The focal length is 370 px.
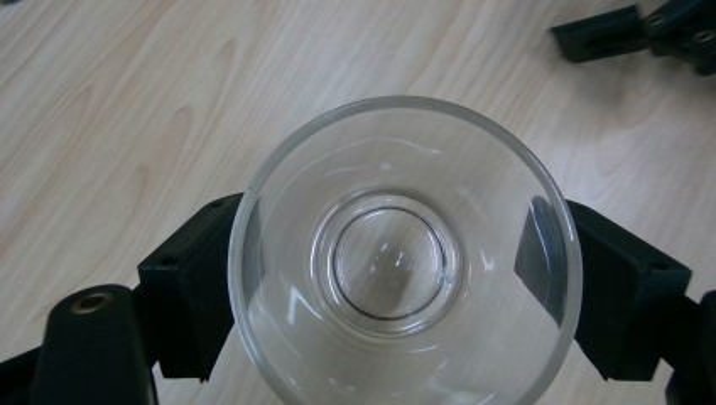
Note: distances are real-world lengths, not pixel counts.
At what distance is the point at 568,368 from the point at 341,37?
0.21 m

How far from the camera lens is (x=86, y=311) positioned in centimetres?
6.2

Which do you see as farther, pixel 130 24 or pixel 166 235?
pixel 130 24

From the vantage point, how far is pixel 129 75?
0.734ft

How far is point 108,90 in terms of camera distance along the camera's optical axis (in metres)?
0.22

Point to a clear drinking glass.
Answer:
(389, 253)

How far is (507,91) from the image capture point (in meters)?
0.20

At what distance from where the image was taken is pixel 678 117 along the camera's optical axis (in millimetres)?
196

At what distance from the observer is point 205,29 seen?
227 millimetres

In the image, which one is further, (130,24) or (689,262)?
(130,24)

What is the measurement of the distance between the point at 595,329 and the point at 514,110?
6.00 inches

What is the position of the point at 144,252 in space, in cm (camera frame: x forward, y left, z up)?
(20.0, 11.7, -2.7)

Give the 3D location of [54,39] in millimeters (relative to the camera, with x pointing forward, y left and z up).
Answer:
(233, 194, 104)

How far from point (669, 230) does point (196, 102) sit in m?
0.27

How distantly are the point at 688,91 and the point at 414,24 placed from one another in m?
0.15

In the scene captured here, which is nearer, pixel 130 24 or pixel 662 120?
pixel 662 120

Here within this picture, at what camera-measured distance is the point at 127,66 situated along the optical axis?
0.23m

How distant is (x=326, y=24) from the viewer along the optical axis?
0.22 meters
